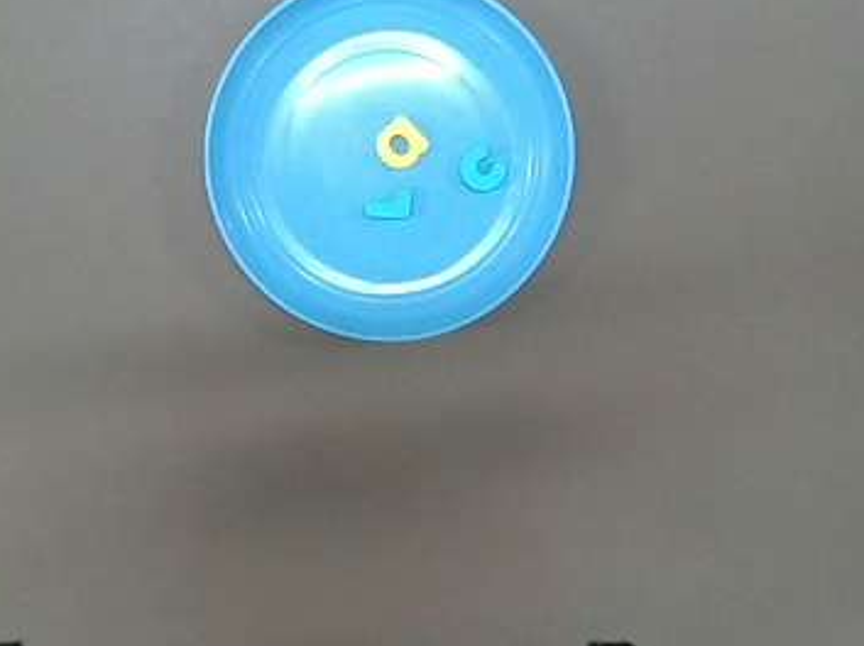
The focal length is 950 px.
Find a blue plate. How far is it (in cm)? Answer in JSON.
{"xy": [392, 133], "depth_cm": 52.0}
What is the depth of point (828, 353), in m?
0.557
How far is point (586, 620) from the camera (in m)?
0.586
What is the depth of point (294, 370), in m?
0.553
